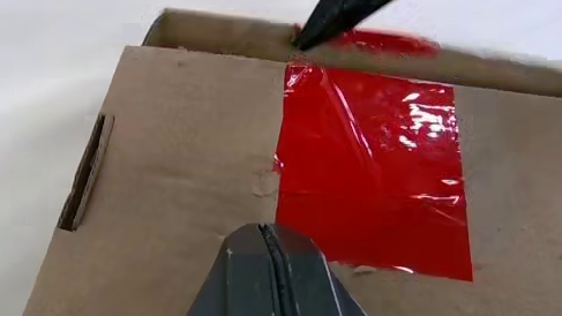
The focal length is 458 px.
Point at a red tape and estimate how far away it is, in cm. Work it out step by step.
Pixel: (371, 186)
Endpoints: (275, 158), (464, 183)
Span in the image = sqrt((464 - 275)^2 + (183 - 158)^2) = 191 px
True span: about 4.7 cm
Distance = focal length * true span / span in the image = 458 * 4.7 / 191 = 11.3 cm
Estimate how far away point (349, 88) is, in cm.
12.5
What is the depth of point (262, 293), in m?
0.065
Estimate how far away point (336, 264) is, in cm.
10.0
